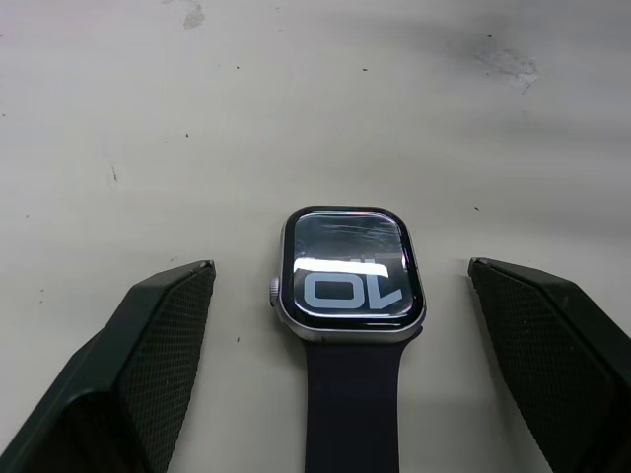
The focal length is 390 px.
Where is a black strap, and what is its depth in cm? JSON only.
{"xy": [353, 378], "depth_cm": 8.6}
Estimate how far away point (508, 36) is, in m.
0.19
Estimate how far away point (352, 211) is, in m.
0.11
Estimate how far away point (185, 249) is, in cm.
10.9
